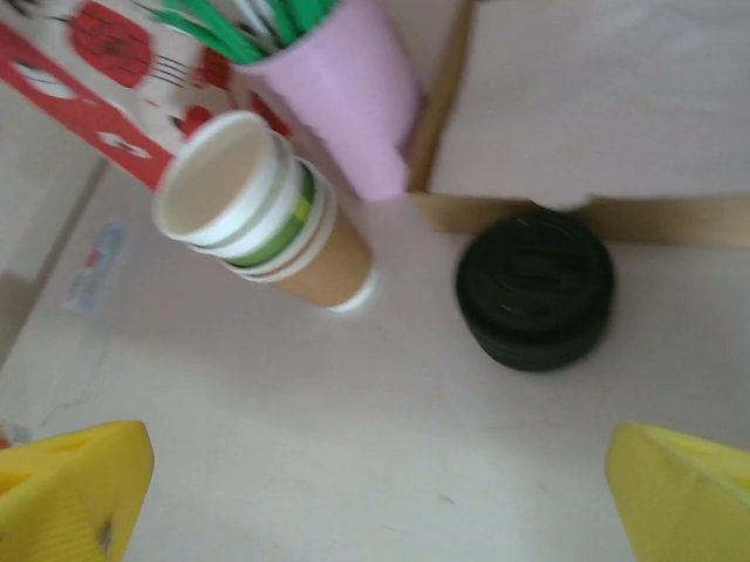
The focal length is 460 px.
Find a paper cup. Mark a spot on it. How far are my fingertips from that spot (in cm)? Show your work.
Where the fingertips would meet: at (379, 445), depth ≈ 9.4 cm
Paper cup: at (217, 184), depth ≈ 26.8 cm
Forward = object depth - fingertip depth = 26.8 - 9.4 = 17.4 cm
Right of the fingertips ≈ -9.2 cm
Down from the fingertips ≈ -9.0 cm
Distance = √(forward² + right² + down²) = √(17.4² + (-9.2)² + (-9.0)²) = 21.6 cm
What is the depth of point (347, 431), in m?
0.328
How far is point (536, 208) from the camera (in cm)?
28.1
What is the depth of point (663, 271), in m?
0.275
